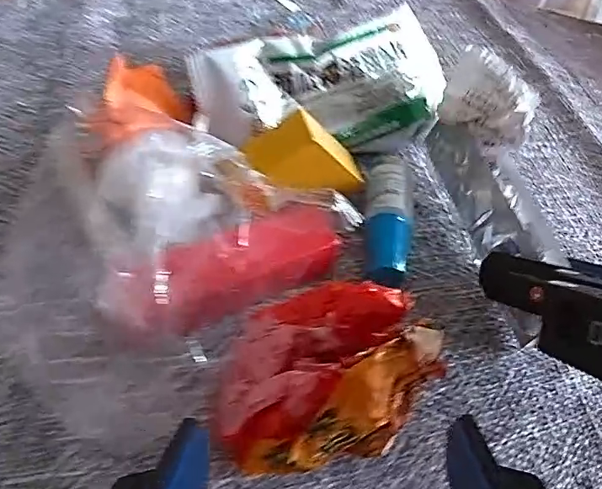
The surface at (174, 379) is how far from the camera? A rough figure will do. 16 centimetres
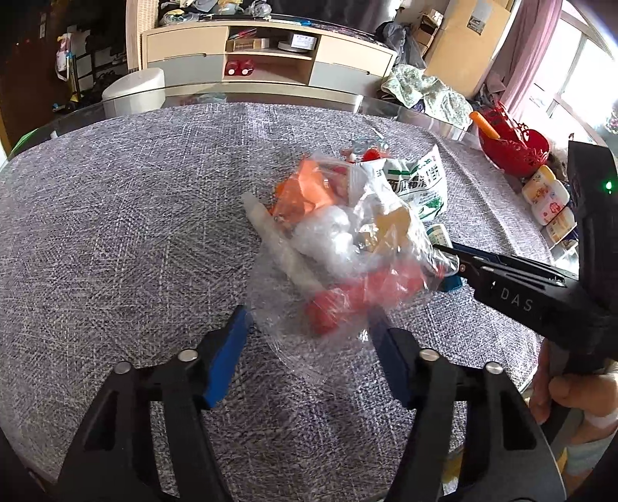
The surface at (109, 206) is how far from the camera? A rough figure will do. 14 centimetres
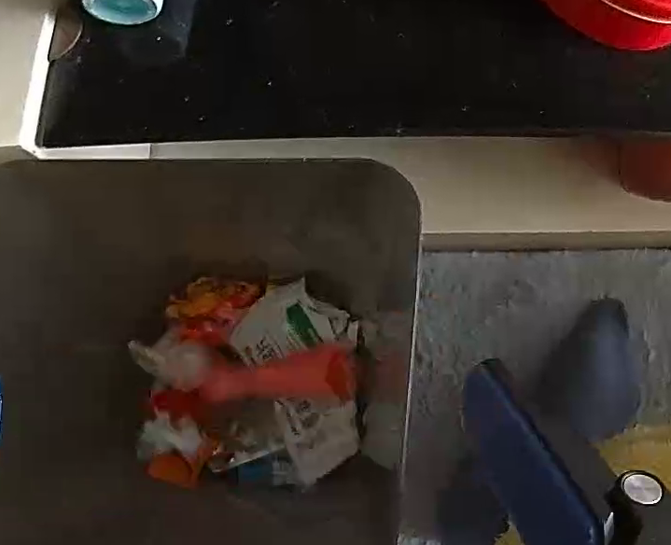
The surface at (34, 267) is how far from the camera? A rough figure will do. 24 centimetres
